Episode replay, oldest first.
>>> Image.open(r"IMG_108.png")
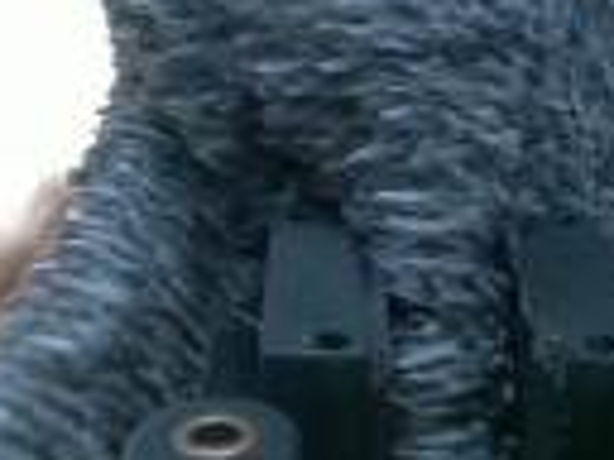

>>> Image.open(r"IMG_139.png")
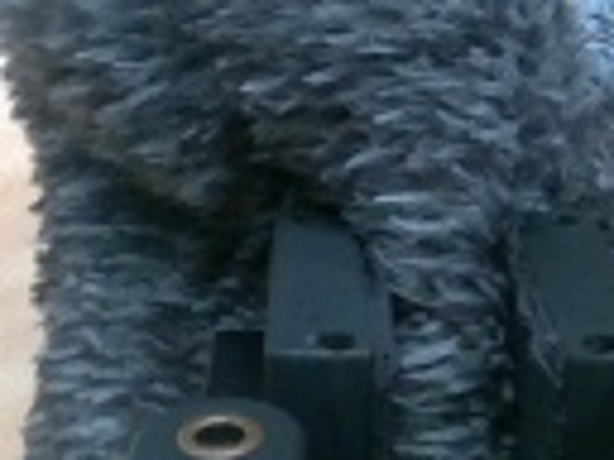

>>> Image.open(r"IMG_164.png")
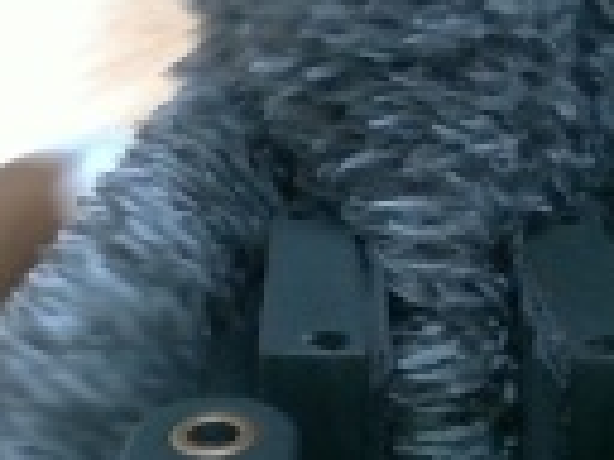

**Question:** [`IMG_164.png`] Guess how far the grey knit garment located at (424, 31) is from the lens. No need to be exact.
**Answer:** 4 inches.

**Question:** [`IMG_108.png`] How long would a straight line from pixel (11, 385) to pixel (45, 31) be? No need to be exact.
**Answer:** 10 inches.

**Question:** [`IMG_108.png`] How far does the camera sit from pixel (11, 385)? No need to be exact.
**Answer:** 4 inches.

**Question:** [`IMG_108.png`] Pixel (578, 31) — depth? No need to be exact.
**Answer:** 4 inches.

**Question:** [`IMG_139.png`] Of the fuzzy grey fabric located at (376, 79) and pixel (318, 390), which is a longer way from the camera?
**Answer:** The fuzzy grey fabric located at (376, 79).

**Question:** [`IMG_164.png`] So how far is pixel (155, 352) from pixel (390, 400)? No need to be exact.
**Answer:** 1 inch.

